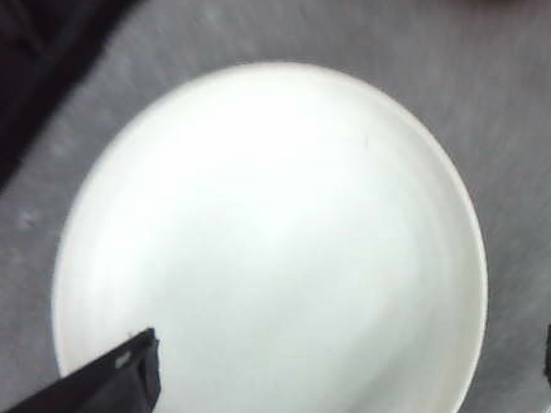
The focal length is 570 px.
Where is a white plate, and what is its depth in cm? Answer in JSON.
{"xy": [277, 220], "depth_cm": 28.1}
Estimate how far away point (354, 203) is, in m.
0.272
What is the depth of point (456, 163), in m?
0.269
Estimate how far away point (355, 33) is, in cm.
29.2
